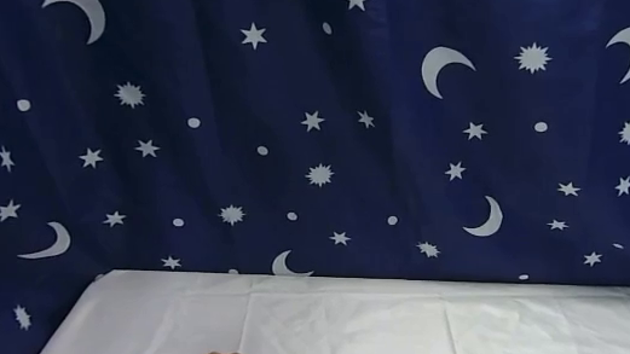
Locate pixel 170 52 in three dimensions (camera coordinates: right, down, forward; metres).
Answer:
(-0.156, -0.152, 0.654)

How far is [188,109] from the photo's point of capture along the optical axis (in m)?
0.690

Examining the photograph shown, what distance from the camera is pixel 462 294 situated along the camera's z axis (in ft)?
2.576

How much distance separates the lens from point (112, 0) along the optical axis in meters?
0.632

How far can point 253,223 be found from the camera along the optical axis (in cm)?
77.8

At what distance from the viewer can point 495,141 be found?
0.655 meters

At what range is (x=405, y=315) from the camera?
2.449ft

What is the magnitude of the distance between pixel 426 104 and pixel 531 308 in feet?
1.198

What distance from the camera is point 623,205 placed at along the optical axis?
2.206 ft

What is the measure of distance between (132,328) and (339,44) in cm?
46.7

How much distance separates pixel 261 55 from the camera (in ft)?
2.097

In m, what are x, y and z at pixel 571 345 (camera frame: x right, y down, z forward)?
(0.334, 0.245, 0.678)

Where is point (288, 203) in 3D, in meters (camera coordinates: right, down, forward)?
(-0.034, 0.039, 0.754)

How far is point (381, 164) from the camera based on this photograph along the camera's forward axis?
2.308 feet
